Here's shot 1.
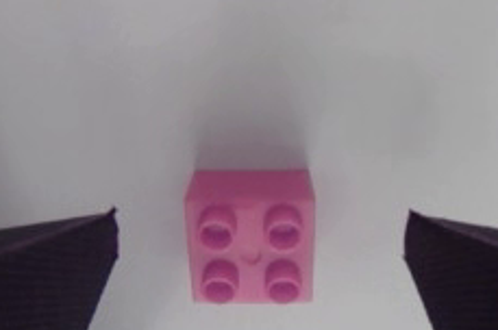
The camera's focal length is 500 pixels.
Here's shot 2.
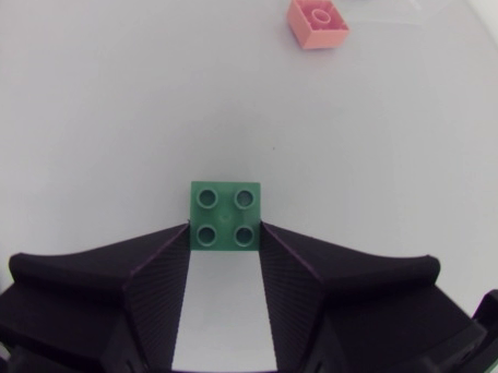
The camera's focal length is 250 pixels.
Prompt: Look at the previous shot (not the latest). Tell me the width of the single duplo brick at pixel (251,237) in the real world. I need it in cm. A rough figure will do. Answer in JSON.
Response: {"value_cm": 3}

